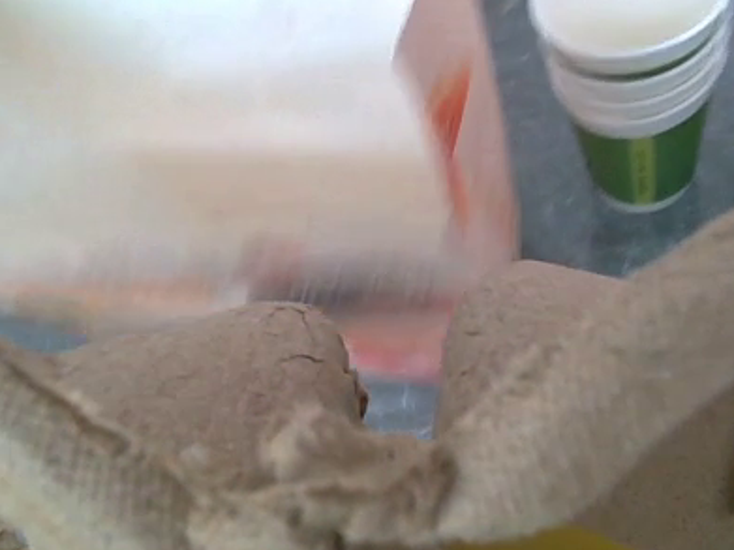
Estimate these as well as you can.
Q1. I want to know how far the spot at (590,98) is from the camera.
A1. 34.8 cm.

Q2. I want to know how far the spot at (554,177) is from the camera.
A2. 47.9 cm.

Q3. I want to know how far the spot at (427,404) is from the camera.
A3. 44.1 cm.

